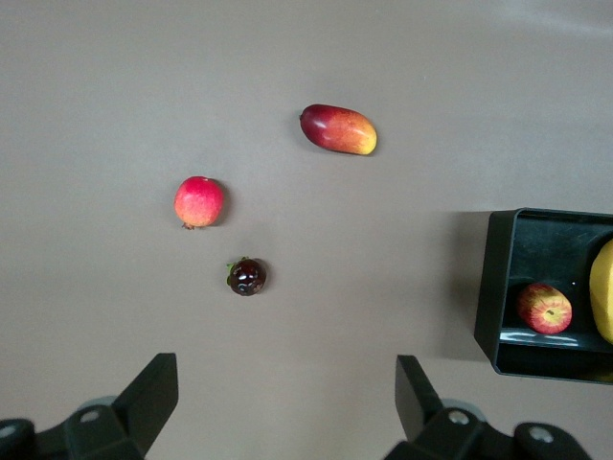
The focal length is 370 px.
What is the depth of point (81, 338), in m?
0.675
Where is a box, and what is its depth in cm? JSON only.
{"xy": [548, 246], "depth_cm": 60.7}
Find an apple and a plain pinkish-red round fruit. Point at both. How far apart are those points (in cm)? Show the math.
Apple: pixel (543, 307), depth ≈ 55.5 cm
Plain pinkish-red round fruit: pixel (198, 198), depth ≈ 56.2 cm
Offset across the image ≈ 54.5 cm
Depth offset = 56.2 − 55.5 = 0.7 cm
Distance = √(offset across the image² + depth offset²) = √(54.5² + 0.7²) = 54.5 cm
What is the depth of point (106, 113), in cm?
62.1
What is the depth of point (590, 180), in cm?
58.9
